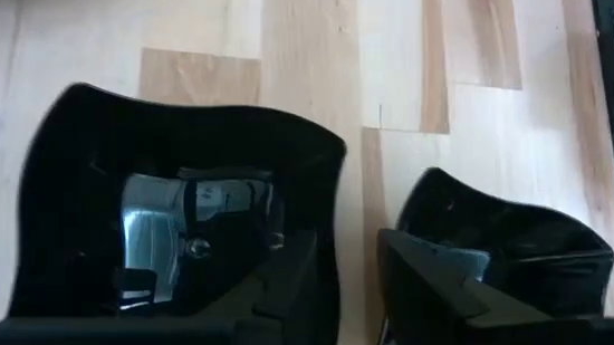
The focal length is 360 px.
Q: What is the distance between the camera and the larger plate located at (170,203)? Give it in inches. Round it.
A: 5 inches
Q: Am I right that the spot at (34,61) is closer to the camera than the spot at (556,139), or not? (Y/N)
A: Y
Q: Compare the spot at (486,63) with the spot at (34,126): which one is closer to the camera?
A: The spot at (34,126)
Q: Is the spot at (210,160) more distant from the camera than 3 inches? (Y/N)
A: Y
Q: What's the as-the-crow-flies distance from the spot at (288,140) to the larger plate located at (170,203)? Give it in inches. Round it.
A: 2 inches
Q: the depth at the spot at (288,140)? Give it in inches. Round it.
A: 5 inches
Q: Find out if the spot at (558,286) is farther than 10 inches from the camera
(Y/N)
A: N
